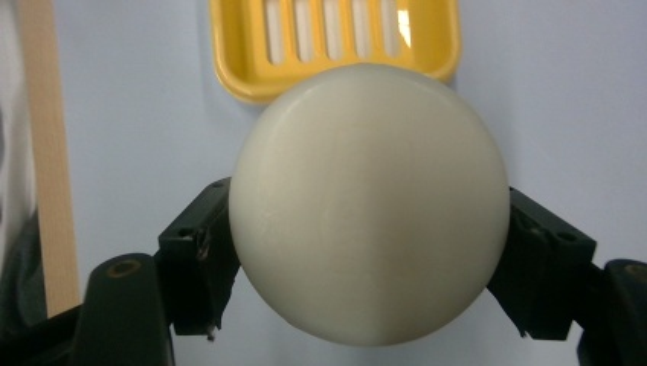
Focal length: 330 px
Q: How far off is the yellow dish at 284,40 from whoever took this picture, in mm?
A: 195
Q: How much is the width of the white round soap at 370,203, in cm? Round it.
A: 5
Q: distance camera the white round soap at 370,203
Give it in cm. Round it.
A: 6
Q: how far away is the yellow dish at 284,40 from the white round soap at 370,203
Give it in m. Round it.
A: 0.17
